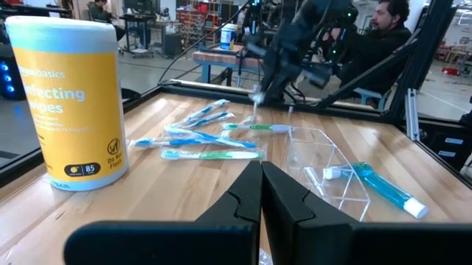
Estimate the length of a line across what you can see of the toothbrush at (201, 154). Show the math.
Actual size ~ 16.8 cm
Edge pixels: (161, 154), (262, 154)
Size in the image = 262 - 161 = 101 px
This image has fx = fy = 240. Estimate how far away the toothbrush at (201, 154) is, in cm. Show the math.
Depth = focal length * actual size / size in the image = 240 * 16.8 / 101 = 39.9 cm
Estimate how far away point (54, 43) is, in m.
0.245
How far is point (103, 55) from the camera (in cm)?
28.0
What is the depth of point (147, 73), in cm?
329.3
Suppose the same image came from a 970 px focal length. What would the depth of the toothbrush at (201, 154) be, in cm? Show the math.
Depth = focal length * actual size / size in the image = 970 * 16.8 / 101 = 161.3 cm
